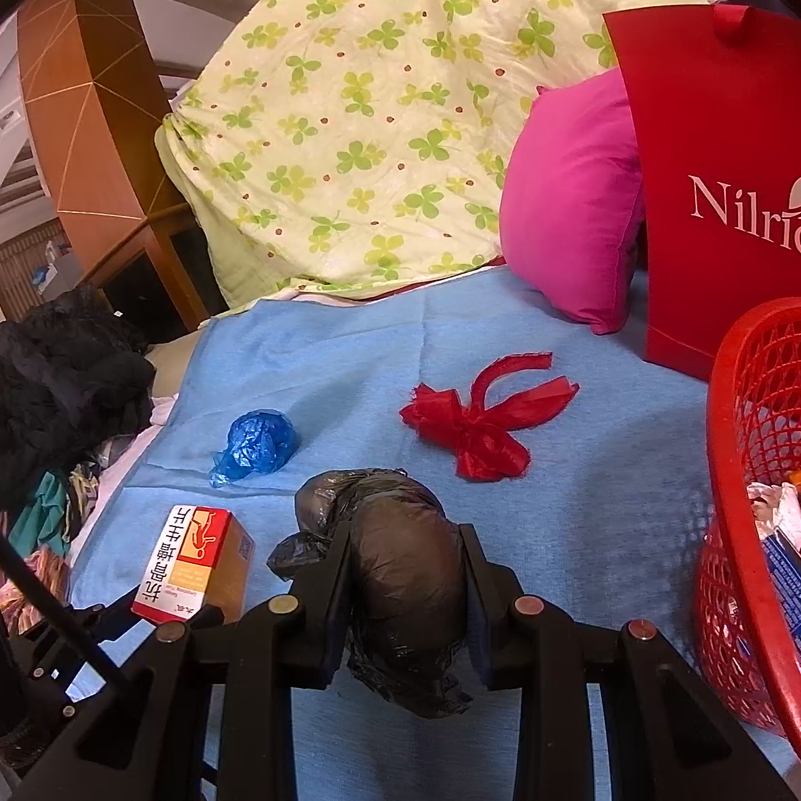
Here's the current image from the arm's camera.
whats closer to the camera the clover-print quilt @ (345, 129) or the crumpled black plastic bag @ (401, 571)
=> crumpled black plastic bag
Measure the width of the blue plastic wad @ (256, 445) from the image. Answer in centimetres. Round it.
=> 6
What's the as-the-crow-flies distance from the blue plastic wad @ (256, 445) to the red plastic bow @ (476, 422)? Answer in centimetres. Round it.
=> 21
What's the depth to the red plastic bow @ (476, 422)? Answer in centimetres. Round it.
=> 29
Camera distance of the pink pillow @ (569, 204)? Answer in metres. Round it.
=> 0.35
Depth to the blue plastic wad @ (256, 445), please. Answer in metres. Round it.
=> 0.36
